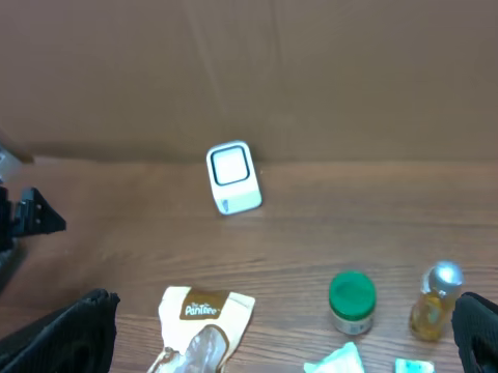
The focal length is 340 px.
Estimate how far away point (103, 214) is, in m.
0.75
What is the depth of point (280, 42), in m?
0.57
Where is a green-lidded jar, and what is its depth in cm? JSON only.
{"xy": [352, 293], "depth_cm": 46.5}
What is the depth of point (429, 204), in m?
0.65
